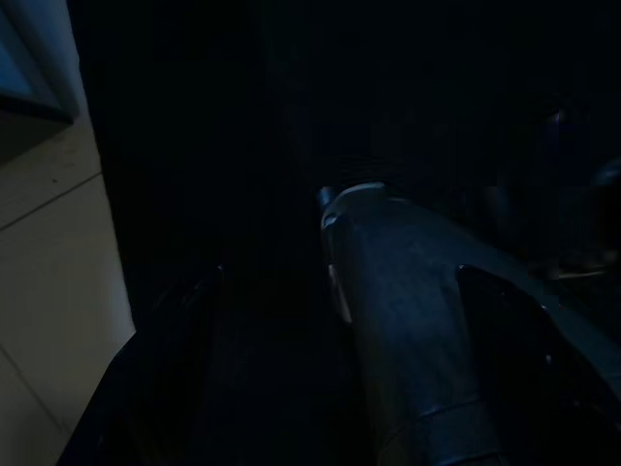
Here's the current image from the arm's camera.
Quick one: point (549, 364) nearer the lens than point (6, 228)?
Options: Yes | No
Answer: Yes
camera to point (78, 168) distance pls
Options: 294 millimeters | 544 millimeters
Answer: 544 millimeters
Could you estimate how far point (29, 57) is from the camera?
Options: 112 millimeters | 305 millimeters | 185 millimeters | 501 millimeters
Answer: 501 millimeters
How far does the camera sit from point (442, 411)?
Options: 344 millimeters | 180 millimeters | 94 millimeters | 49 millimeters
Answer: 94 millimeters
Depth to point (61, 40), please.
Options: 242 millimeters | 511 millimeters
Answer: 511 millimeters
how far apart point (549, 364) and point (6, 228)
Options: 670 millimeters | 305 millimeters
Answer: 670 millimeters
